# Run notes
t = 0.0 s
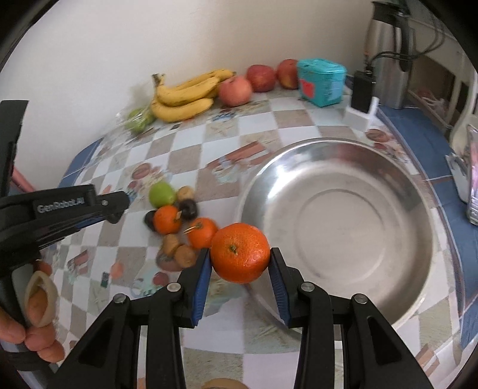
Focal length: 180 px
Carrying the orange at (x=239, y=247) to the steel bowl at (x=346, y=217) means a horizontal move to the right in the frame.
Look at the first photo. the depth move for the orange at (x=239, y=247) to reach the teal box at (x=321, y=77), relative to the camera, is farther
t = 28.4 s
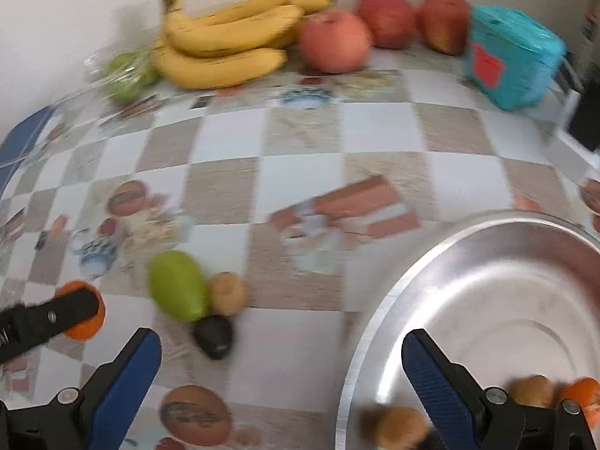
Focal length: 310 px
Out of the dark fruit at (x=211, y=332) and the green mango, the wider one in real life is the green mango.
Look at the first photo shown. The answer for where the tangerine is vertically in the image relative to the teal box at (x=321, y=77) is down.
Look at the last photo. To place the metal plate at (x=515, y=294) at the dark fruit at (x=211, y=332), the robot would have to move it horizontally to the left in the image.
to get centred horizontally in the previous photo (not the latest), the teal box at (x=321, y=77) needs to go left.
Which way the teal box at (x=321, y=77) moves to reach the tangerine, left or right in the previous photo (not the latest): left.
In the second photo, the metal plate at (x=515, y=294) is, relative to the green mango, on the right.
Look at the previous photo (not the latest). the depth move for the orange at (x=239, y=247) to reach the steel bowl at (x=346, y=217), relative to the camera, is farther
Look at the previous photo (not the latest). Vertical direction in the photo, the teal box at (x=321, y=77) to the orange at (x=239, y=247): down.
